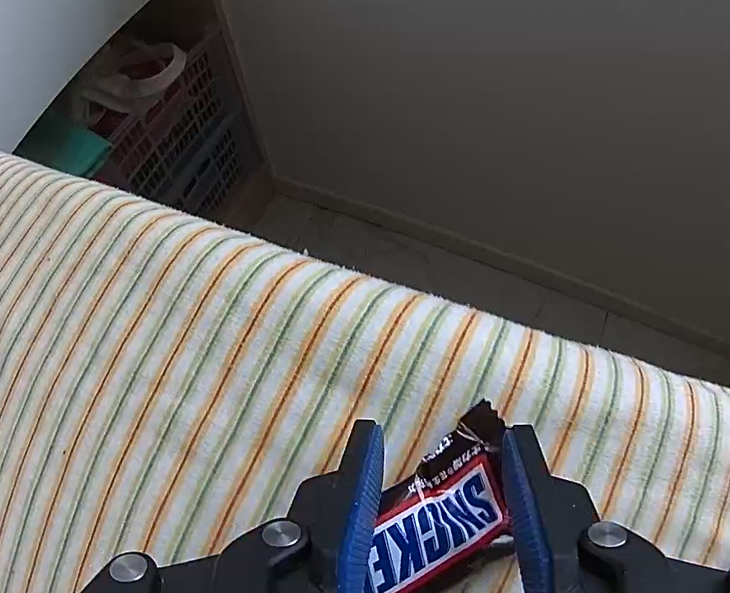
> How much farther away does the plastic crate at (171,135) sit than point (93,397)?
0.507 m more distance.
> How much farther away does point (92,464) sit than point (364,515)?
0.045 m more distance.
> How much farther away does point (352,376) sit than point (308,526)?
0.057 m more distance.
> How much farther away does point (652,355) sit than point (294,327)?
0.622 m more distance.
